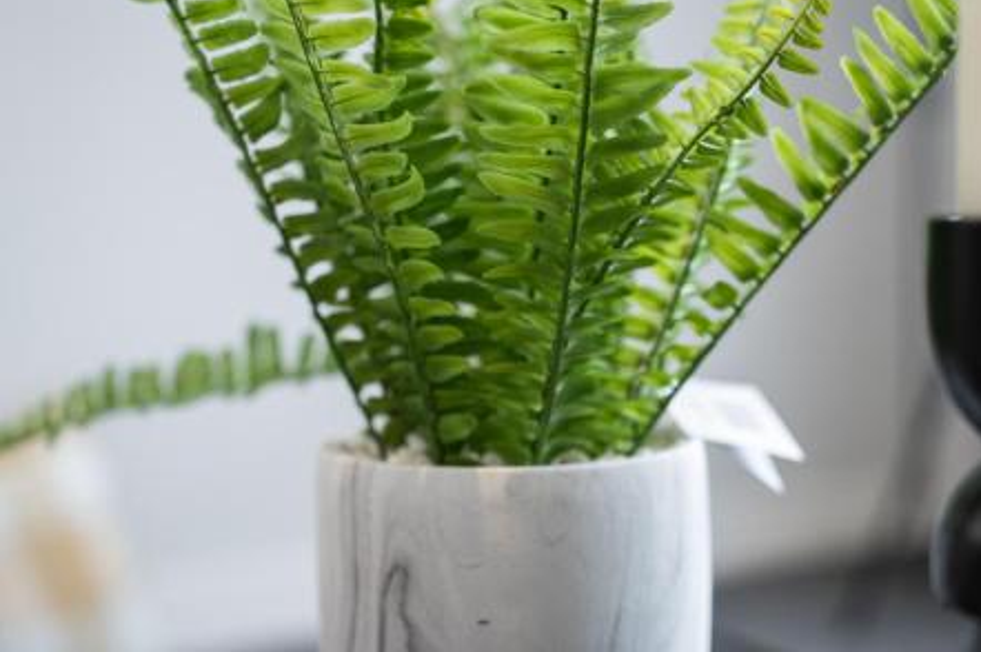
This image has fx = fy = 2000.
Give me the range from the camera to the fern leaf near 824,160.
54.9 cm.

